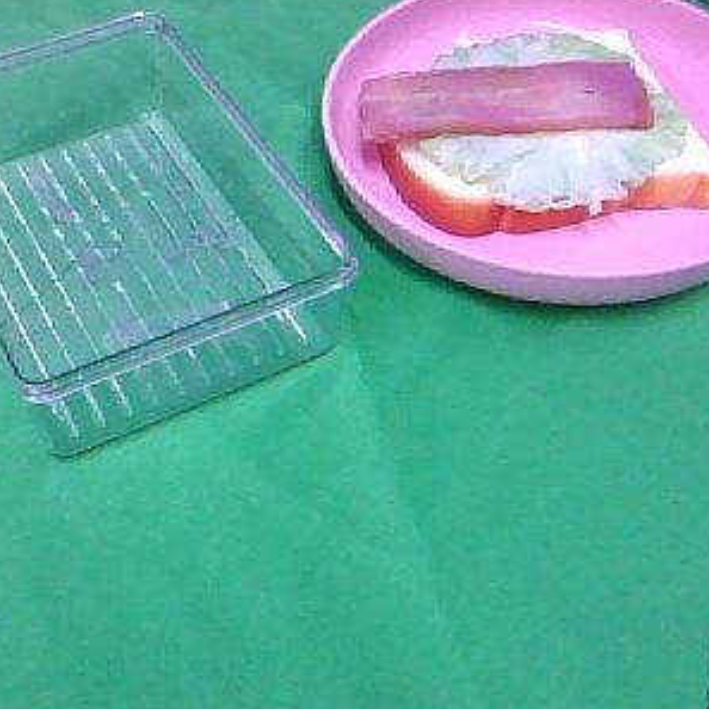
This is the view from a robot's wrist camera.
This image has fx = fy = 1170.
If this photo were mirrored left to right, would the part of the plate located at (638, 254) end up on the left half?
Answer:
yes
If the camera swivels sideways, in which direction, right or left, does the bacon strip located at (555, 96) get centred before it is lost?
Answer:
right
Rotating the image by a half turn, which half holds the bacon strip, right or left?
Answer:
left
